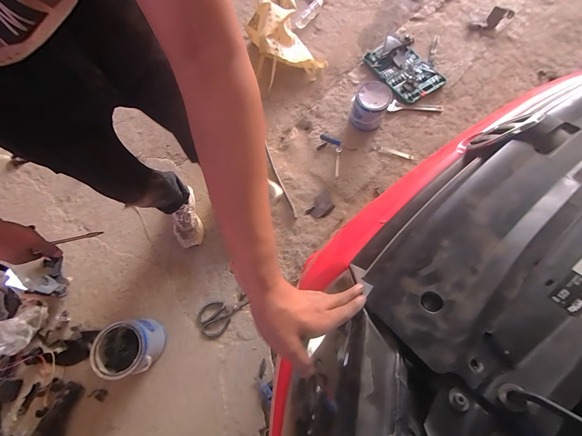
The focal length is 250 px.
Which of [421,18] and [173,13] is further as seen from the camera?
[421,18]

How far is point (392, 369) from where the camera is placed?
0.977 ft

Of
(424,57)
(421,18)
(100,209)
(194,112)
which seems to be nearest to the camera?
(194,112)

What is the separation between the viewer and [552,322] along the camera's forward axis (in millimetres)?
290

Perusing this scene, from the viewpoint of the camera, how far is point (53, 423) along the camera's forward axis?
795mm

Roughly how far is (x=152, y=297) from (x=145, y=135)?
2.568 ft

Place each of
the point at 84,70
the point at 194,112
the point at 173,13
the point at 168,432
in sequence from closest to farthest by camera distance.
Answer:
the point at 173,13 < the point at 194,112 < the point at 84,70 < the point at 168,432

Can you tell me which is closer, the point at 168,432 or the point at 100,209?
the point at 168,432

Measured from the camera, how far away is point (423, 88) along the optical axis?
134.5 centimetres

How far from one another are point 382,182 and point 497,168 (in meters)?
0.753

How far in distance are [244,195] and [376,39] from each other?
180.1 cm

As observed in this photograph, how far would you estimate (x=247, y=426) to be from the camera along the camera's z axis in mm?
846

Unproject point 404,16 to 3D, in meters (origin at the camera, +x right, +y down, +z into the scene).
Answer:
(0.719, -1.283, 1.600)

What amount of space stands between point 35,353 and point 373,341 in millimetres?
1144

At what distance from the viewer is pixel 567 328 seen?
0.277 m

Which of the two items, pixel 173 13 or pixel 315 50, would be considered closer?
pixel 173 13

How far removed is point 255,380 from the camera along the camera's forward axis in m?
0.884

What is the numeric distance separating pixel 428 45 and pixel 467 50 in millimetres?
230

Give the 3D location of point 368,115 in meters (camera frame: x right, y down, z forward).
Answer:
(0.360, -0.477, 1.172)

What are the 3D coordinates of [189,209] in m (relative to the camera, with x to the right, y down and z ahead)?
(-0.399, -0.034, 0.991)

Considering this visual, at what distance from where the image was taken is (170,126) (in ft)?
1.999

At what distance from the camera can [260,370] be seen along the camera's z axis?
89.6 centimetres

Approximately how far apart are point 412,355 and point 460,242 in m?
0.167
